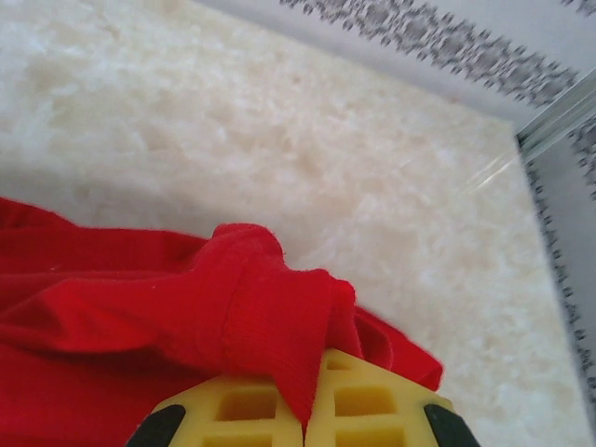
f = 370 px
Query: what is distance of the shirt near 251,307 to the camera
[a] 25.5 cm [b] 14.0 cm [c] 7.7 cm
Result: c
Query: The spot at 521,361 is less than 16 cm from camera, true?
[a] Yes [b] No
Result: b
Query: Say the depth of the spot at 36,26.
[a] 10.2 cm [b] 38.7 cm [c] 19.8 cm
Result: b
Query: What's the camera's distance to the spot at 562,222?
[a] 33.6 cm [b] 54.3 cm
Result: b
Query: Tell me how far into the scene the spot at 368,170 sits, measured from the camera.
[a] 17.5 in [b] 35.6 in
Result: a
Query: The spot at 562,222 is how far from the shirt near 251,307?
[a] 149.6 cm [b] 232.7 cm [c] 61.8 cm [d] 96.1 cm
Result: c
